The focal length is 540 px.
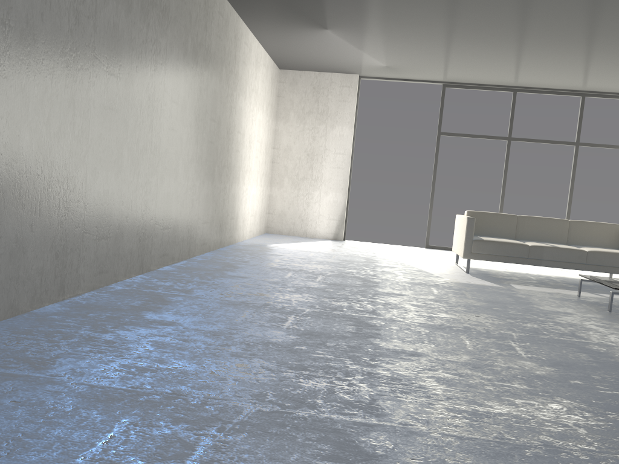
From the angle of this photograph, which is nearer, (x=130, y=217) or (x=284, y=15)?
(x=130, y=217)

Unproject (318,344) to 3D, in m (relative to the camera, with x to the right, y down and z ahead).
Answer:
(0.04, 0.53, 2.52)

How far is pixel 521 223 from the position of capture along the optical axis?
6.11 meters

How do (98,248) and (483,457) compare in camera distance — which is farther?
(98,248)

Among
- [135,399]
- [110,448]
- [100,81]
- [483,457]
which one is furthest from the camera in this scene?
[100,81]

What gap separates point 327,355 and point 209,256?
300cm

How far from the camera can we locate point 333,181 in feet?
26.6

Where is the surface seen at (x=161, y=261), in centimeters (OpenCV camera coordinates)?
(-117, 24, 424)

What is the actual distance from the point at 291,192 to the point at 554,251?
13.0 ft

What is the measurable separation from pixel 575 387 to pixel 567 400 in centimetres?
19

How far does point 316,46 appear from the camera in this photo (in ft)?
21.9

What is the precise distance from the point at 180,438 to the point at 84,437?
25cm

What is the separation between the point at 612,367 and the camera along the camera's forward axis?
8.50ft

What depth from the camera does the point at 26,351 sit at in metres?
2.07

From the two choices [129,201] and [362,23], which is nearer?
[129,201]

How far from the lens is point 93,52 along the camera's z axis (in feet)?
9.78

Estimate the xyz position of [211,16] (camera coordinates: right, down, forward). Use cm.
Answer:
(-88, -195, 486)

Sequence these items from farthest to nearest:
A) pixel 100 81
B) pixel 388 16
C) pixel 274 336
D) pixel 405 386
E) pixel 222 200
pixel 222 200
pixel 388 16
pixel 100 81
pixel 274 336
pixel 405 386

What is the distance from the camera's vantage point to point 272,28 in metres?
6.04

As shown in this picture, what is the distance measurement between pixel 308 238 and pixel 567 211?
12.6 feet

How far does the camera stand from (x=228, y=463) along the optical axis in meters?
1.38

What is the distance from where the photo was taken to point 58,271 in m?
2.85

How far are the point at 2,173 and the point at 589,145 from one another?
25.4 feet
